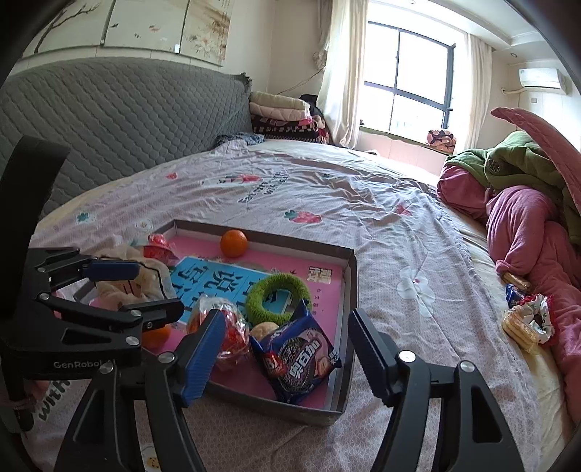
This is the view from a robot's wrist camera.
Checking: how far is the blue cookie packet at pixel 298,358 from my camera right now? About 146 millimetres.
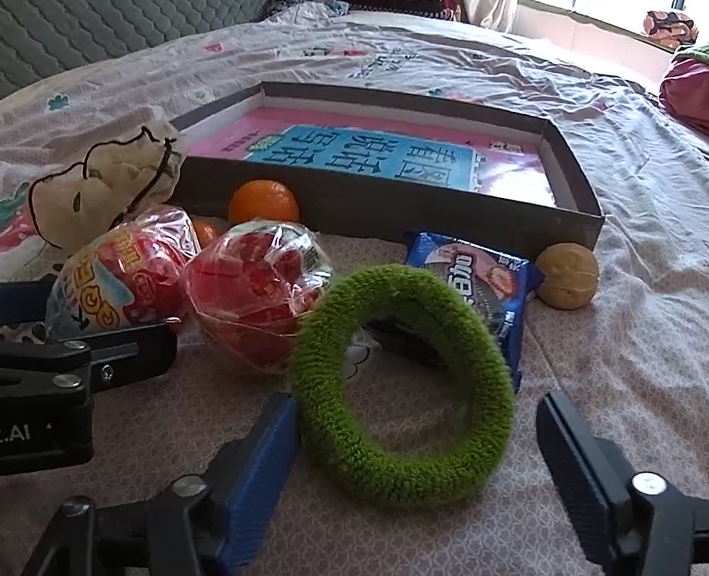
Checking: how far is the surface at 294,342 from my camera right now? About 128 millimetres.
